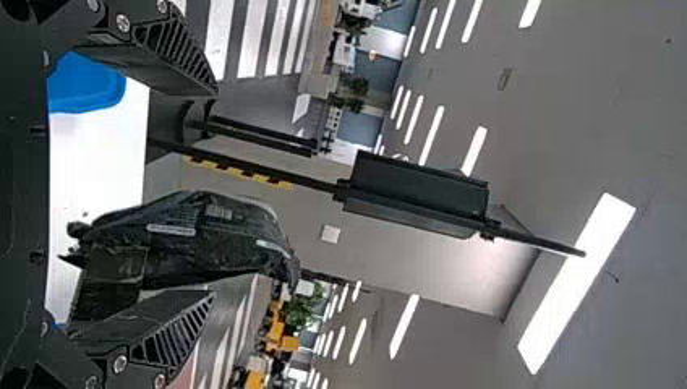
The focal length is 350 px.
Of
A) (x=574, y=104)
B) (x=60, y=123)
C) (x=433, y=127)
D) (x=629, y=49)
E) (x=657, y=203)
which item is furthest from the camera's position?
(x=433, y=127)

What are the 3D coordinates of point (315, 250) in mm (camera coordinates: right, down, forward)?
(-217, 431, 2613)

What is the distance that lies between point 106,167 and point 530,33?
411.4 centimetres

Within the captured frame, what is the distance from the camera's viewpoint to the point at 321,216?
2.525 meters

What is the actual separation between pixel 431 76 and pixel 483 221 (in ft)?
21.682

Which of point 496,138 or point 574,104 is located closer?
point 574,104

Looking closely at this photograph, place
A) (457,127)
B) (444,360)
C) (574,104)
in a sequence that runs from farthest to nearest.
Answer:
(457,127), (444,360), (574,104)

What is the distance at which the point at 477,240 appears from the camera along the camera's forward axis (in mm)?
2521

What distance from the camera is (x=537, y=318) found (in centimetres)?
237.3

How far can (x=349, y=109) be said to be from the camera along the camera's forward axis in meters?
11.794

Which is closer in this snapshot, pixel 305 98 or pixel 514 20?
pixel 514 20

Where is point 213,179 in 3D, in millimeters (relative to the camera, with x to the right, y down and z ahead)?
(-927, -95, 2475)

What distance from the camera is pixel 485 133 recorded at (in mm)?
4059

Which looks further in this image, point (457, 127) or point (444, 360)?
point (457, 127)

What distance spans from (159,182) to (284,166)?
830 mm

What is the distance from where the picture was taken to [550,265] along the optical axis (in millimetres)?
2395

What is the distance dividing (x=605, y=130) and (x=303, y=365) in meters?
9.292

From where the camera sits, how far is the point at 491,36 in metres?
4.626

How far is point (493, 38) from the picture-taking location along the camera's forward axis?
179.96 inches

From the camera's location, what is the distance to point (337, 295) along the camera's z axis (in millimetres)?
9364

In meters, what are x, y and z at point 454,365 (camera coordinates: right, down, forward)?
(1.066, 1.678, 3.376)

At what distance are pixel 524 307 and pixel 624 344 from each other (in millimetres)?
837

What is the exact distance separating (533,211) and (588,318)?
98.1 centimetres
